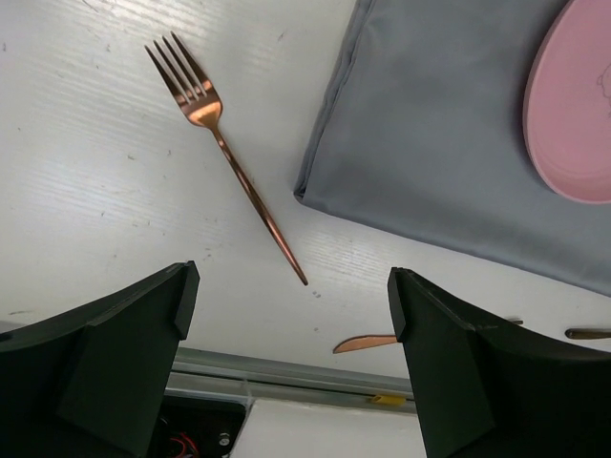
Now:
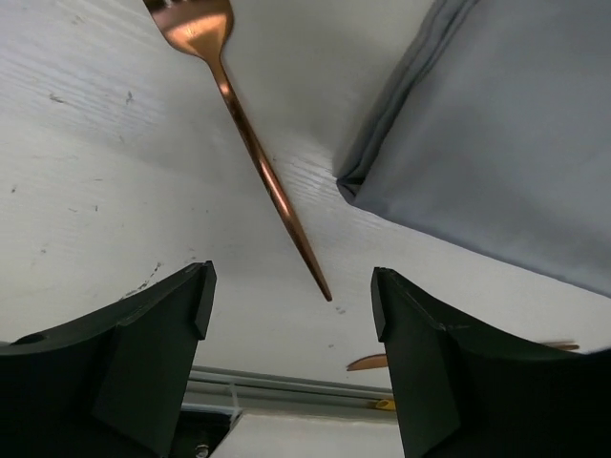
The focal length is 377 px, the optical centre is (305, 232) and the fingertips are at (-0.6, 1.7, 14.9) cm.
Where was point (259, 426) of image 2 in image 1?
[270, 414]
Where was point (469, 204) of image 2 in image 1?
[382, 199]
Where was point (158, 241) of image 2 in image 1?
[186, 244]
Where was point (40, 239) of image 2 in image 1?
[114, 247]
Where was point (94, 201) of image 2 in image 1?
[148, 218]
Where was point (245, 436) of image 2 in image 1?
[260, 427]
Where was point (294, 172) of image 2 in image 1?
[267, 189]
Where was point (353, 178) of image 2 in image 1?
[303, 189]
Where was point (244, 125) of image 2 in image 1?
[234, 162]
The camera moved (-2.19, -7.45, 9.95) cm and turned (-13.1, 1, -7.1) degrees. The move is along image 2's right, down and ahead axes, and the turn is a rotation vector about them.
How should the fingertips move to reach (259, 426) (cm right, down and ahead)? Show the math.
In image 1: (270, 414)
Lens distortion: small
Corrected for the turn = (270, 414) rotated by (13.1, -1, 7.1) degrees = (251, 312)
Parallax in y = 312 − 426 = -114 px
Pixels from centre = 312 − 232 = 80 px
Depth = (focal length × move down − pixels from centre × move ahead) / parallax = (377 × (-7.45) − 80 × 9.95) / (-114) = (-2808.65 − 796) / (-114) = -3604.65 / (-114) = 31.6 cm
Right of the camera ≈ -3.9 cm
Down from the camera ≈ 16.4 cm
From the fingertips = (right, down, depth) − fingertips = (-3.9, 16.4, 31.6) − (-0.6, 1.7, 14.9) = (-3.3, 14.7, 16.7) cm
If I closed now, would that point be between the fingertips? no
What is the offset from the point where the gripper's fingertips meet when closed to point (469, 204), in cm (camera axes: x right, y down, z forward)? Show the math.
In image 1: (382, 199)
Lens distortion: small
Corrected for the turn = (382, 199) rotated by (13.1, -1, 7.1) degrees = (388, 119)
Parallax in y = 119 − 204 = -85 px
Pixels from centre = 119 − 232 = -113 px
Depth = (focal length × move down − pixels from centre × move ahead) / parallax = (377 × (-7.45) − (-113) × 9.95) / (-85) = (-2808.65 − (-1124.35)) / (-85) = -1684.3 / (-85) = 19.8 cm
Right of the camera = (x − centre x) × depth / focal length = (469 − 305) × 19.8 / 377 = 8.6 cm
Down from the camera = (y − centre y) × depth / focal length = (204 − 232) × 19.8 / 377 = -1.5 cm
From the fingertips = (right, down, depth) − fingertips = (8.6, -1.5, 19.8) − (-0.6, 1.7, 14.9) = (9.2, -3.2, 4.9) cm
If I closed now, would that point be between the fingertips? no
